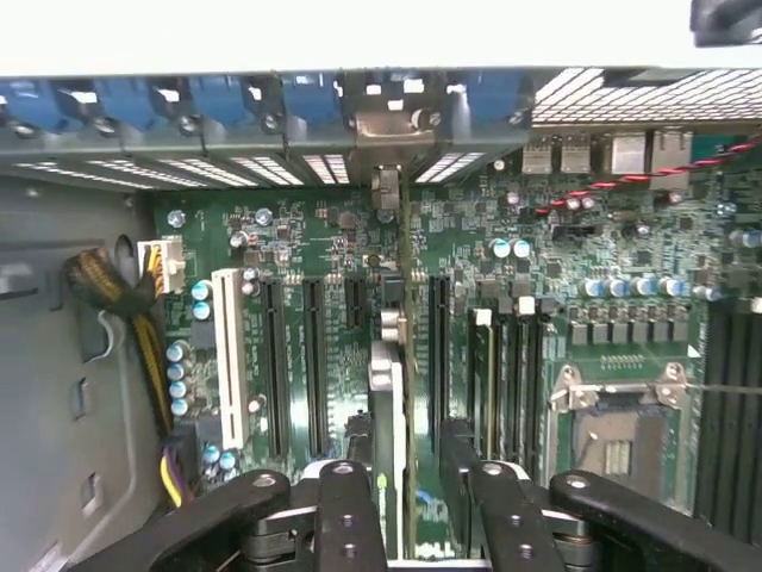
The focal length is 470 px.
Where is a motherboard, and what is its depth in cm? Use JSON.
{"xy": [556, 334], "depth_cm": 23.6}
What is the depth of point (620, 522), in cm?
8.6
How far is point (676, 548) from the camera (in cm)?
7.7
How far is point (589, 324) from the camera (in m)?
0.234
